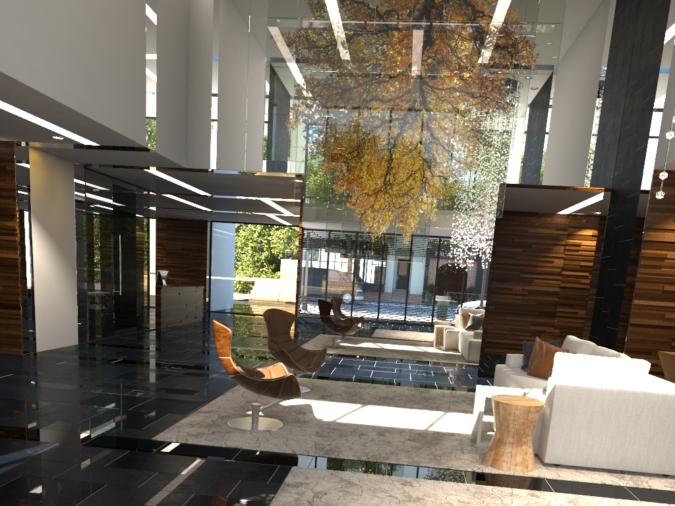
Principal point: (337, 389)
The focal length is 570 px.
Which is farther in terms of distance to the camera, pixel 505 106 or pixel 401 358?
pixel 401 358

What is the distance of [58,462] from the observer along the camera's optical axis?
3.82 metres

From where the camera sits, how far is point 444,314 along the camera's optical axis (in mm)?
8489

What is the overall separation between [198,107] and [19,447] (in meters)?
6.25

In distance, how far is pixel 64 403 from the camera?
17.7 feet

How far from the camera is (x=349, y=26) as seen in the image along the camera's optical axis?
7071mm

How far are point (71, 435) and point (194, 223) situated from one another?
1430cm

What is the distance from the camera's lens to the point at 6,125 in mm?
6511

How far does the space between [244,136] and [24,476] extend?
21.1ft

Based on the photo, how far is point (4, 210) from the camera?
7.53 meters

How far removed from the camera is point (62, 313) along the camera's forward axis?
8755 millimetres

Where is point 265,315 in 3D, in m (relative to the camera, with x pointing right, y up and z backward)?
(-0.83, 0.86, -6.62)

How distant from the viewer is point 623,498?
12.6ft

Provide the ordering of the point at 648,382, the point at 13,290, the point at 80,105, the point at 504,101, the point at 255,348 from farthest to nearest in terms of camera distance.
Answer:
1. the point at 255,348
2. the point at 13,290
3. the point at 504,101
4. the point at 80,105
5. the point at 648,382

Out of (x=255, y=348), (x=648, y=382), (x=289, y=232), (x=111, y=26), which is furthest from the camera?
(x=289, y=232)

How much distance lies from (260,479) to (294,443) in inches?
33.8

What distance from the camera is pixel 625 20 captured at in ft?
24.6

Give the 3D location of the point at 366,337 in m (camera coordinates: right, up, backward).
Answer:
(0.45, 0.80, -8.69)

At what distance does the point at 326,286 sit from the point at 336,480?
17.3 feet

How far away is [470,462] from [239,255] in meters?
14.8

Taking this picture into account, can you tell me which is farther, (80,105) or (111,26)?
(111,26)

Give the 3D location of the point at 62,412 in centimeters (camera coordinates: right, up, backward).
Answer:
(-246, -20, -509)

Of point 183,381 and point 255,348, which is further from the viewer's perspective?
point 255,348
